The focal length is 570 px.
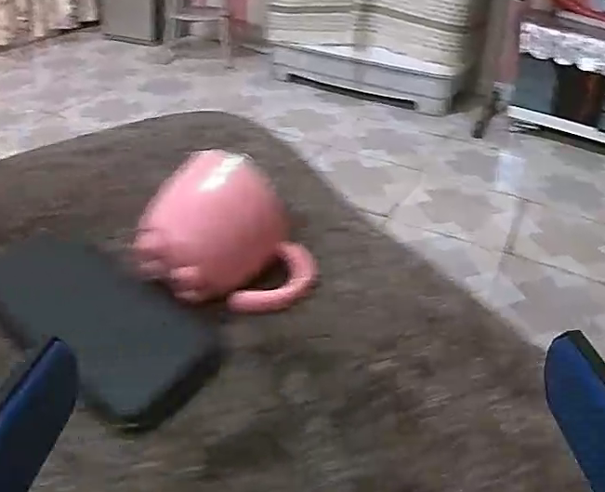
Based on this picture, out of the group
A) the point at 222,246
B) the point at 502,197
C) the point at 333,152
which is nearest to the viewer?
the point at 222,246

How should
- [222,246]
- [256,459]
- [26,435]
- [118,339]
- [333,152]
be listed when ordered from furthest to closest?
[333,152] → [222,246] → [118,339] → [256,459] → [26,435]

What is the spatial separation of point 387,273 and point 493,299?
0.86m

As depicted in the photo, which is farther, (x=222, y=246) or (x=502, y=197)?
(x=502, y=197)

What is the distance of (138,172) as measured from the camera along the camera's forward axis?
1.413 ft

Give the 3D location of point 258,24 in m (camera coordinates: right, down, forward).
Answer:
(-0.198, -0.986, 2.438)

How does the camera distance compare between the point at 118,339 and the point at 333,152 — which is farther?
the point at 333,152

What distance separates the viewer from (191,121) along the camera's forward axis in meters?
0.51

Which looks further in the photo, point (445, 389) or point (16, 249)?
point (16, 249)

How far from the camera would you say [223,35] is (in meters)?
2.29

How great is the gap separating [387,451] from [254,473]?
62 millimetres

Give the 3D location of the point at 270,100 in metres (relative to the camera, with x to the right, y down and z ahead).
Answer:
(-0.114, -0.516, 2.007)

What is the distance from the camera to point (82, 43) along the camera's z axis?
2.57m

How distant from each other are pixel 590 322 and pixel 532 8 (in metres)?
1.30

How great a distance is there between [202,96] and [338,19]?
566 mm

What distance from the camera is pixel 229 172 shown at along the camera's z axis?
12.57 inches

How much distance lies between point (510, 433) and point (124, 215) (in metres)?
0.28

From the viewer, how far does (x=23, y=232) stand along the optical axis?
0.36m

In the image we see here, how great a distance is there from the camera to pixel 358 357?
0.30 meters

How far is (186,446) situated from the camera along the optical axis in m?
0.25

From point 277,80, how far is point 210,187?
1984mm

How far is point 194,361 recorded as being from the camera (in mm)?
281

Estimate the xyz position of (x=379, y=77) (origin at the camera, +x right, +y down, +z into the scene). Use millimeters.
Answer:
(277, -598, 1982)
